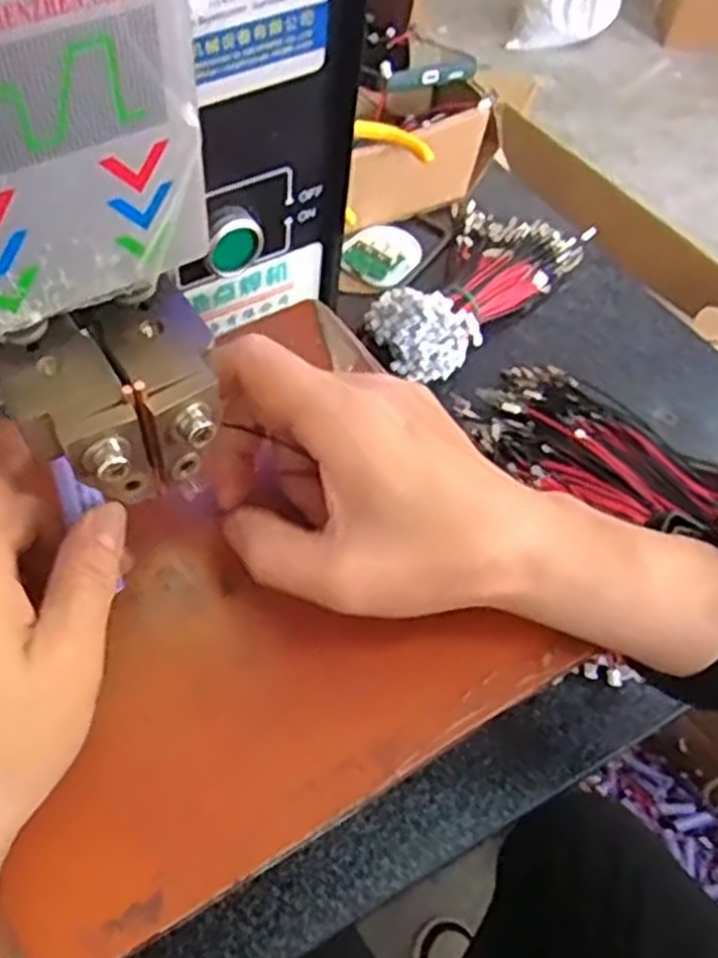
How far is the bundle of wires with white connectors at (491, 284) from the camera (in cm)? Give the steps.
Endpoints: (389, 372), (540, 221)
Real size ≈ 13.8 cm
Size in pixels = √((540 − 389)² + (372 − 221)²) = 214 px
Focal length ≈ 810 px
Distance = focal length × real size / size in pixels = 810 × 13.8 / 214 = 52.2 cm
